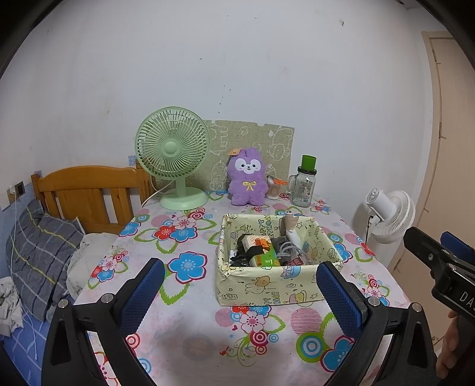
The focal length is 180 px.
depth at the pale yellow fabric box = 246 millimeters
more distant: the green desk fan or the green lid = the green lid
the purple plush rabbit width, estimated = 124 millimeters
